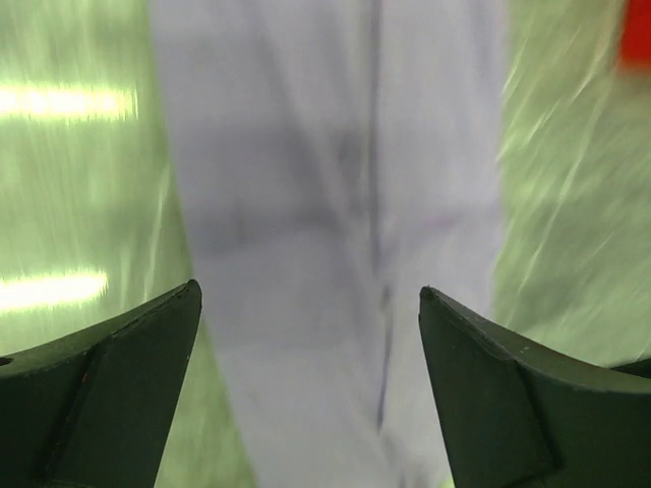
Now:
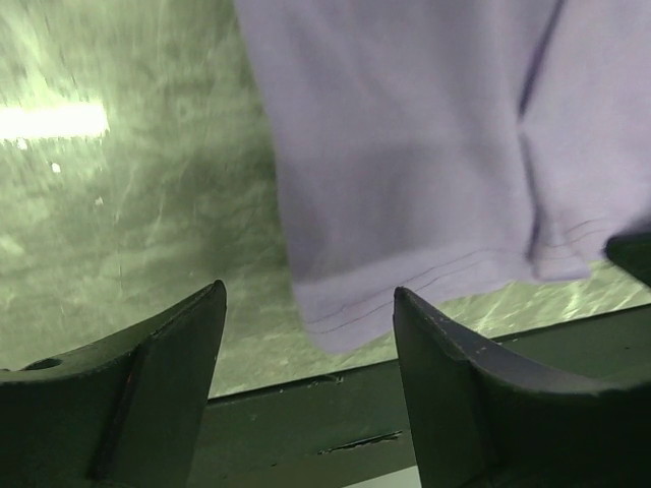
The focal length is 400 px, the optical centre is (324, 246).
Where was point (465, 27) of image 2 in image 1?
[345, 388]
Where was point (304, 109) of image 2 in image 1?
[268, 438]
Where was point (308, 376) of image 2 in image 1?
out of view
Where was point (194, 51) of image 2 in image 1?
[215, 427]
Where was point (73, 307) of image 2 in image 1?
out of view
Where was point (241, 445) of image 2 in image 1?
out of view
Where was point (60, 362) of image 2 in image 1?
on the gripper
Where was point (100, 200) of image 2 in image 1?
out of view
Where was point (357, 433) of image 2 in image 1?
out of view
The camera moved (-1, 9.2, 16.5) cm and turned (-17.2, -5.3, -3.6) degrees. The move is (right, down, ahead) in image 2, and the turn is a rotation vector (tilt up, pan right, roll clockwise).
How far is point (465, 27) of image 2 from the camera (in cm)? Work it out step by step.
In image 1: (345, 388)
Lens distortion: small
Corrected for the turn = (345, 388) rotated by (17.2, 5.3, 3.6) degrees = (375, 265)
Parallax in y = 265 − 27 = 238 px
Pixels from centre = 265 − 246 = 19 px
Depth = (focal length × move down − pixels from centre × move ahead) ÷ parallax = (400 × 9.2 − 19 × 16.5) ÷ 238 = (3680 − 313.5) ÷ 238 = 3366.5 ÷ 238 = 14.1 cm
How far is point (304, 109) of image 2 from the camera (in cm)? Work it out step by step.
In image 1: (268, 438)
Lens distortion: small
Corrected for the turn = (268, 438) rotated by (17.2, 5.3, 3.6) degrees = (302, 302)
Parallax in y = 302 − 109 = 193 px
Pixels from centre = 302 − 246 = 56 px
Depth = (focal length × move down − pixels from centre × move ahead) ÷ parallax = (400 × 9.2 − 56 × 16.5) ÷ 193 = (3680 − 924) ÷ 193 = 2756 ÷ 193 = 14.3 cm
